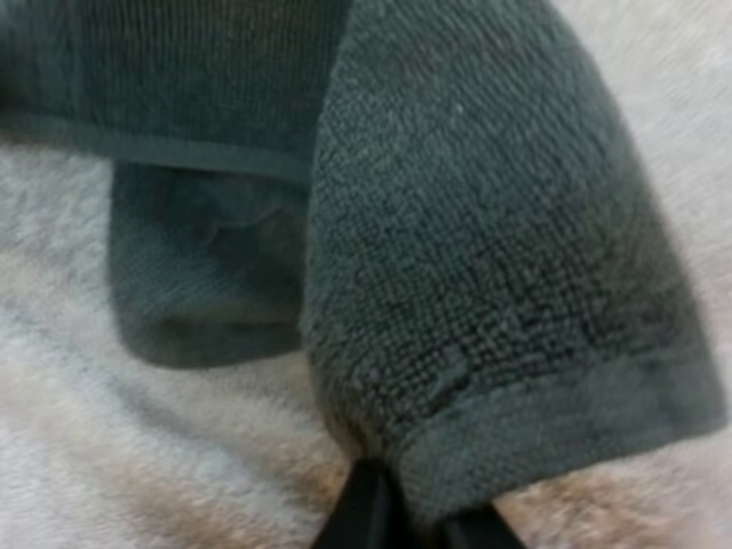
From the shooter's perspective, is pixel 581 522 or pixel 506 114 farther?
pixel 581 522

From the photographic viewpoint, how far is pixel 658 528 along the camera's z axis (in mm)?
220

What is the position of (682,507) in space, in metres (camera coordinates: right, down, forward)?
(0.097, 0.070, 0.222)

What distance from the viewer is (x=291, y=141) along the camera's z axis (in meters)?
0.201

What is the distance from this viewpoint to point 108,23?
192 millimetres

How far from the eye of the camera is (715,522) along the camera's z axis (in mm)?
223

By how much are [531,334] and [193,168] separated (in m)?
0.135

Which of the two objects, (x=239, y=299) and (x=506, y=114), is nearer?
(x=506, y=114)

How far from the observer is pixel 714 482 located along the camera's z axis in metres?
0.224

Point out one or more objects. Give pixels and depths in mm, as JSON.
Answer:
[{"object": "mat", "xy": [116, 435], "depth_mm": 207}, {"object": "towel", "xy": [480, 287], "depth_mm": 108}]

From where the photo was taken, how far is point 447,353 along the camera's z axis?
0.106 m

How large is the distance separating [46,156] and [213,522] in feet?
0.390

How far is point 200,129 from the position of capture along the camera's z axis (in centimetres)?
20.1

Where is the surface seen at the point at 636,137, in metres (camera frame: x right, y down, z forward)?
(0.087, -0.049, 0.233)

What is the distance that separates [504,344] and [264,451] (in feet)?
0.413

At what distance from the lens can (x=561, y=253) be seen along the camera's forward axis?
106 millimetres

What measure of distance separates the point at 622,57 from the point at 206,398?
175mm

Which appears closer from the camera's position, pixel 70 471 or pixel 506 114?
pixel 506 114
